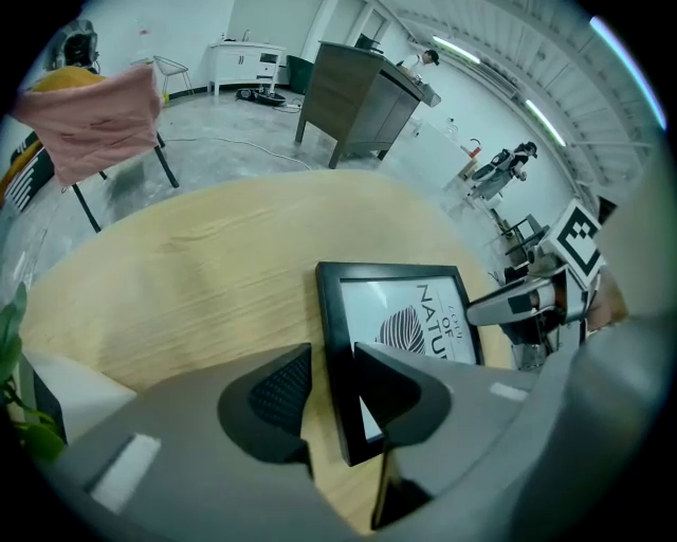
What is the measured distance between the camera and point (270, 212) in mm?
152

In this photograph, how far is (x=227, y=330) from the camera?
0.321 ft

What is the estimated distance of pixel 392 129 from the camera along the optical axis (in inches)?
40.73

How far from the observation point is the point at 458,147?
135.2 centimetres

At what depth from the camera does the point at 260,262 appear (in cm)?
12.9

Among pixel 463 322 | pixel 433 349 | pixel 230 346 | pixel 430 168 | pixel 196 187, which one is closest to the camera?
pixel 230 346

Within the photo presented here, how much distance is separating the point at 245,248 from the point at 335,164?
1.121 metres

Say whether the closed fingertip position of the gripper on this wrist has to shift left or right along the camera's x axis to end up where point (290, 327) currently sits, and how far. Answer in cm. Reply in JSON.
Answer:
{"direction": "left", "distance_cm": 4.1}

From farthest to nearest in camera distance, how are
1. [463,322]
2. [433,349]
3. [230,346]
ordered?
[463,322] → [433,349] → [230,346]

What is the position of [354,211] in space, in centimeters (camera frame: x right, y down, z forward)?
(2.6, -7.5, 19.9)

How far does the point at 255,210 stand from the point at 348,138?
1.030 m

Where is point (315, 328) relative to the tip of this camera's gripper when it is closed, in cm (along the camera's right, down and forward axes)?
(-2.3, -0.7, 0.7)

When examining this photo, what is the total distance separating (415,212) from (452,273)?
0.129 metres

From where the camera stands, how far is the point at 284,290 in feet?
0.410

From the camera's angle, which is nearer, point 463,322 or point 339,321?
point 339,321

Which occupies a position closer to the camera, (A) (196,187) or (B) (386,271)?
(B) (386,271)

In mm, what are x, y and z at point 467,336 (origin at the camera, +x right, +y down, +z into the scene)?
(153, 78, 145)

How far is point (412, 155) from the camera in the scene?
178.5 centimetres

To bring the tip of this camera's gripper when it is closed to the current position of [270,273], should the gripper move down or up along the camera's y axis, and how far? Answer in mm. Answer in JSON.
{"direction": "up", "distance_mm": 49}

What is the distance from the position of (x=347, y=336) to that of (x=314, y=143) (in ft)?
4.931

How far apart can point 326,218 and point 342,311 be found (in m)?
0.105

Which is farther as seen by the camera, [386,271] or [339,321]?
[386,271]

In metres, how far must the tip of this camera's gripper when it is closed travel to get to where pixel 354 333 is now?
0.015

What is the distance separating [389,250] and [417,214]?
129 mm

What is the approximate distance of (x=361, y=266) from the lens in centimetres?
13.8

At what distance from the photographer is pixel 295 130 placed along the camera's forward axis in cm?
114.3

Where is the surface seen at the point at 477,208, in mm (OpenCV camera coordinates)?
(2807, -1197, 2397)
